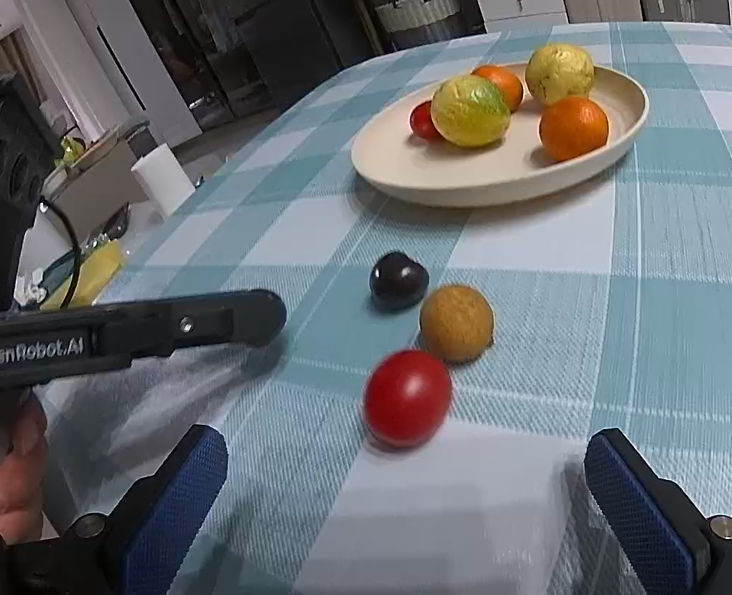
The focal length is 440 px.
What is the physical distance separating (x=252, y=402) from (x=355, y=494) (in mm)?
79

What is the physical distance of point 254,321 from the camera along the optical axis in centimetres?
18.7

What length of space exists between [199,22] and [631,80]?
2.97 m

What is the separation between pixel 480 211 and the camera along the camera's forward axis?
0.25 meters

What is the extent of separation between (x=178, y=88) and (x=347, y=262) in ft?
10.89

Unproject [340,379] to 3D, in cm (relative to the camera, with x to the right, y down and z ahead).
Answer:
(-1.2, 3.7, 19.8)

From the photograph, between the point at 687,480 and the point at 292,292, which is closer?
the point at 687,480

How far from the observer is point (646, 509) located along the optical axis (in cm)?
7.0

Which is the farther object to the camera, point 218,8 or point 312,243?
point 218,8

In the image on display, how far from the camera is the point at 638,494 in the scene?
0.07m

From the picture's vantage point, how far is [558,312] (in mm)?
174

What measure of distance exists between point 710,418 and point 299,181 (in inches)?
14.08

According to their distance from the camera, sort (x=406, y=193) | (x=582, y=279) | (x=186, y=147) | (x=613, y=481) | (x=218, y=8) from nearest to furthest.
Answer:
1. (x=613, y=481)
2. (x=582, y=279)
3. (x=406, y=193)
4. (x=218, y=8)
5. (x=186, y=147)

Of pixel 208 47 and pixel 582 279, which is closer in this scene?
pixel 582 279

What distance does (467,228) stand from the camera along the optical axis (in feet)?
0.79

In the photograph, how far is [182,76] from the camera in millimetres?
2750

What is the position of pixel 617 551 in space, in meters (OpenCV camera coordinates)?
(0.074, 0.077, 0.101)

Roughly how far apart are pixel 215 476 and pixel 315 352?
0.374 feet

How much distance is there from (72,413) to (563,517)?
331 millimetres

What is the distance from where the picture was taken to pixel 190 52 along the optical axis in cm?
256.9

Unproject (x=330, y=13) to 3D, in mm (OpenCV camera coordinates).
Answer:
(-209, -1445, 1910)

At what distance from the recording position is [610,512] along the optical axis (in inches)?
3.48

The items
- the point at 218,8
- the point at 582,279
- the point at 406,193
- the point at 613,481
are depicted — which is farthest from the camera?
the point at 218,8
